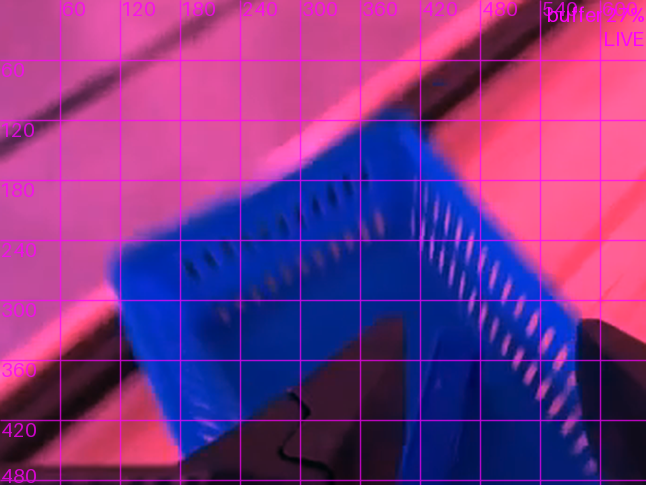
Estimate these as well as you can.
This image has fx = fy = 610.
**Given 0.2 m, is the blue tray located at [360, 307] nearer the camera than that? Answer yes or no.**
No.

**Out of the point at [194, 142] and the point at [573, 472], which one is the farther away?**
point at [194, 142]

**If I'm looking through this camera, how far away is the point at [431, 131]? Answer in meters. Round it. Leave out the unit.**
0.32

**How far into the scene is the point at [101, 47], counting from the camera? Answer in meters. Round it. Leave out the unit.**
1.82

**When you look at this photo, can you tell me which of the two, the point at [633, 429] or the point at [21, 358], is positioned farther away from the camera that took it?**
point at [21, 358]

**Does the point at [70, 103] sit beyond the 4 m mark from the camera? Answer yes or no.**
No.

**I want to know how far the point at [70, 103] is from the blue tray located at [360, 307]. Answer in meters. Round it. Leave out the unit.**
1.65

